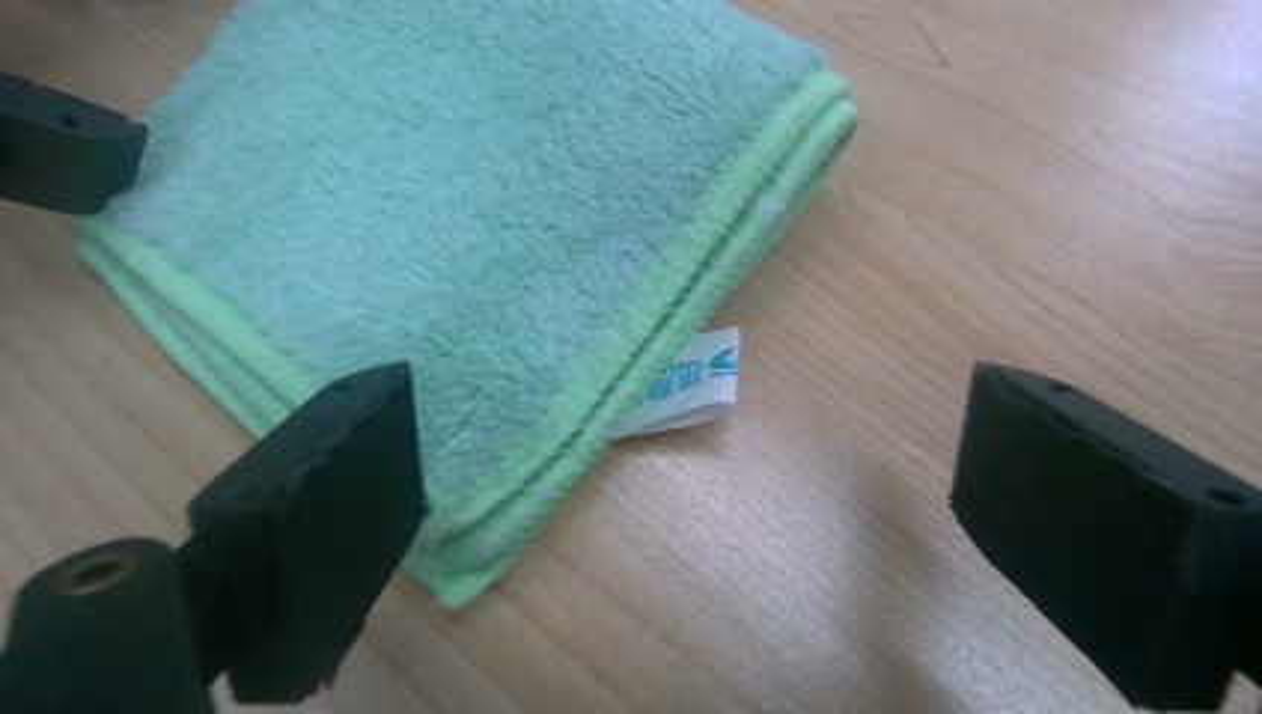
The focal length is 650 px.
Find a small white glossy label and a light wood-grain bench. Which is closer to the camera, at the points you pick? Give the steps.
Small white glossy label: pixel (692, 385), depth ~ 11.7 cm
Light wood-grain bench: pixel (953, 179), depth ~ 14.7 cm
Depths: 11.7 < 14.7
Closer to the camera: small white glossy label
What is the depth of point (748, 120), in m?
0.118
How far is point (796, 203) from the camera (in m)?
0.132
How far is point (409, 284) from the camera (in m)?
0.116
